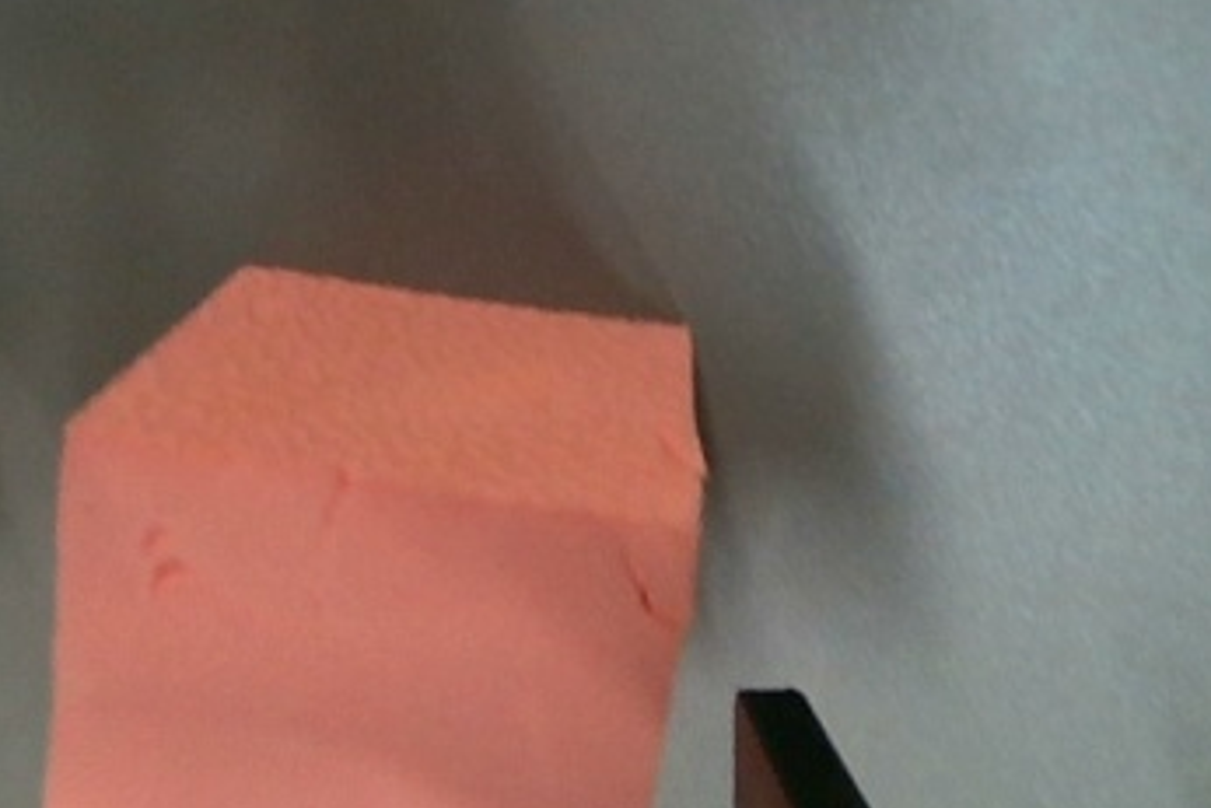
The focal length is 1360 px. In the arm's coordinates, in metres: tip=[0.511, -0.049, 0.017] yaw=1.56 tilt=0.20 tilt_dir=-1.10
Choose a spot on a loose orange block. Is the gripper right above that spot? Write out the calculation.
Loose orange block: pixel (369, 652)
Where the gripper would land: (339, 711)
Error right in the picture ~ 0.013 m
Error up in the picture ~ 0.031 m
Picture right, in the arm's axes = (cos(yaw), sin(yaw)) = (cos(1.56), sin(1.56)) = (0.011, 1.000)
Picture up, in the arm's axes = (-sin(yaw), cos(yaw)) = (-1.000, 0.011)
Move = error right * picture right + error up * picture up = 0.013 * (0.011, 1.000) + 0.031 * (-1.000, 0.011) = (-0.031, 0.013) m
New position = tip + move = (0.511, -0.049) + (-0.031, 0.013) = (0.480, -0.036) m
Length of the move = sqrt((-0.031)**2 + 0.013**2) = 0.034 m
Lined up (within 0.02 m)? 0.034 >= 0.02, so no
